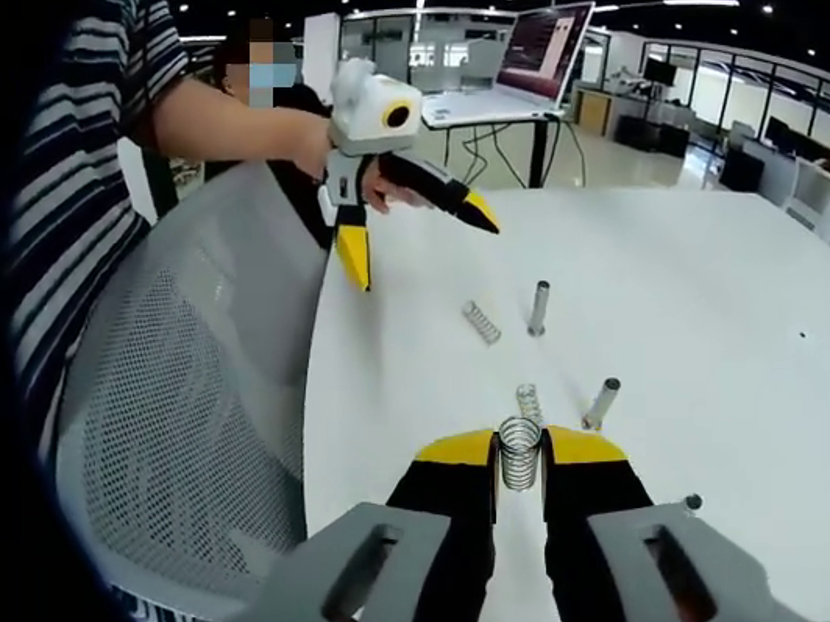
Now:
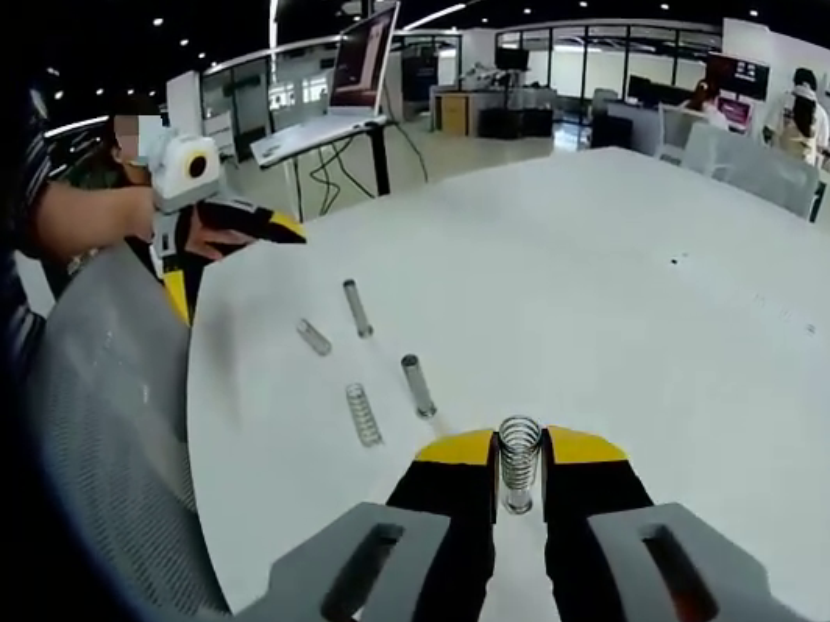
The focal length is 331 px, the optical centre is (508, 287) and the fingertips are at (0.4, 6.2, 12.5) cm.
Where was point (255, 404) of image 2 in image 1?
[400, 379]
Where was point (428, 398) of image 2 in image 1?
[603, 415]
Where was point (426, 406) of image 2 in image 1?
[595, 419]
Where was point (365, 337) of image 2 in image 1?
[535, 335]
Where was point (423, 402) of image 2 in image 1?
[594, 416]
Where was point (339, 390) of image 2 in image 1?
[505, 384]
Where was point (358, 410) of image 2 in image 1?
[523, 409]
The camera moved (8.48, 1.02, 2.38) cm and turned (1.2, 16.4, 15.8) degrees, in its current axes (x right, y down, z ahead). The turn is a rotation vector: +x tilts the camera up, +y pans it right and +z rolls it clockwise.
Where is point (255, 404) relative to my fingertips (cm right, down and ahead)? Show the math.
In image 1: (400, 379)
Lens distortion: too large to triangulate
Depth ≈ 21.4 cm
Right of the camera ≈ -22.4 cm
Down from the camera ≈ 10.4 cm
Offset = (right, down, depth) - fingertips = (-22.4, 10.4, 21.4) - (0.4, 6.2, 12.5) = (-22.8, 4.2, 8.9) cm
Would closing now pinch that exact spot? no
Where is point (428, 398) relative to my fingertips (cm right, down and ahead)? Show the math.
In image 1: (603, 415)
Lens distortion: too large to triangulate
Depth ≈ 21.8 cm
Right of the camera ≈ -5.6 cm
Down from the camera ≈ 7.8 cm
Offset = (right, down, depth) - fingertips = (-5.6, 7.8, 21.8) - (0.4, 6.2, 12.5) = (-6.0, 1.6, 9.3) cm
Would closing now pinch that exact spot? no
